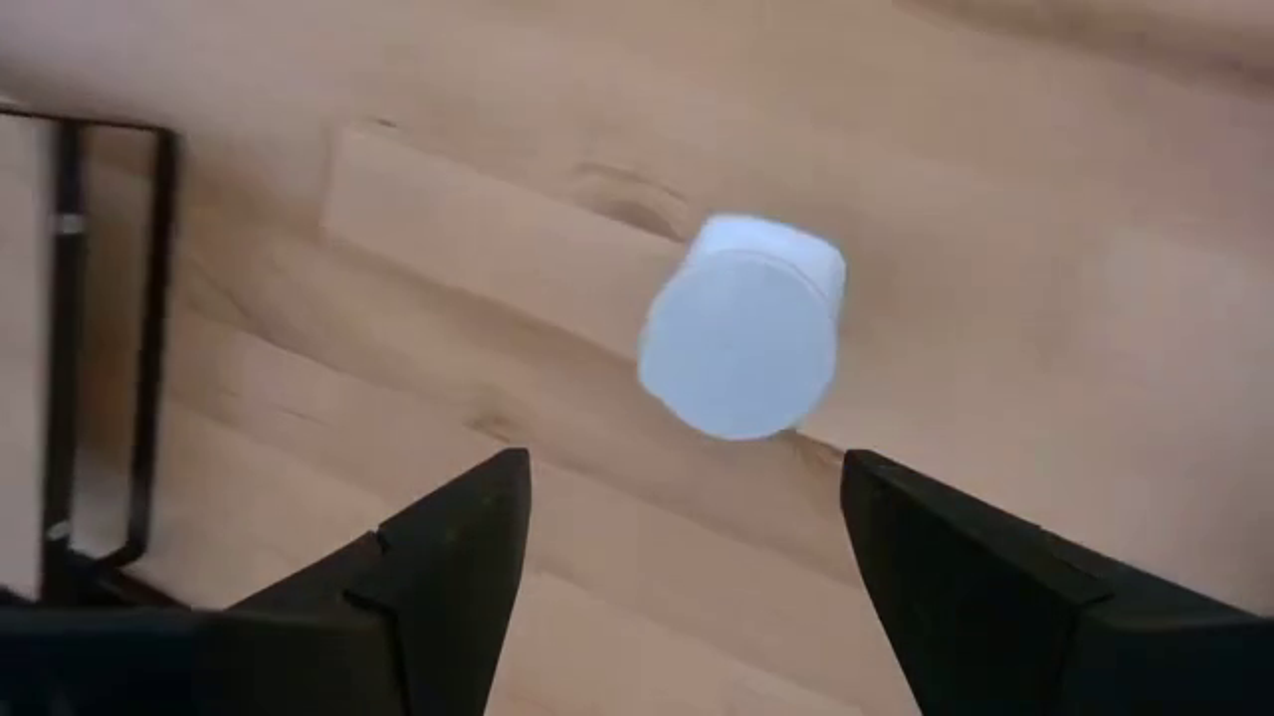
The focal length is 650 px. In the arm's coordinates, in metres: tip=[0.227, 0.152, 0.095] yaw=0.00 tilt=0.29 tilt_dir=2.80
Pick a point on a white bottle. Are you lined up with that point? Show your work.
White bottle: at (743, 327)
Where the gripper would land: (719, 420)
Offset right in the picture: about 0.004 m
Offset up in the picture: about 0.020 m
Picture right, in the arm's axes = (cos(yaw), sin(yaw)) = (cos(0.00), sin(0.00)) = (1.000, 0.000)
Picture up, in the arm's axes = (-sin(yaw), cos(yaw)) = (0.000, 1.000)
Move = offset right * picture right + offset up * picture up = 0.004 * (1.000, 0.000) + 0.020 * (0.000, 1.000) = (0.004, 0.020) m
Goal = tip + move = (0.227, 0.152) + (0.004, 0.020) = (0.231, 0.172) m
Distance to move = sqrt(0.004^2 + 0.020^2) = 0.02040 m
Lined up (within 0.02 m)? 0.02040 >= 0.02, so no
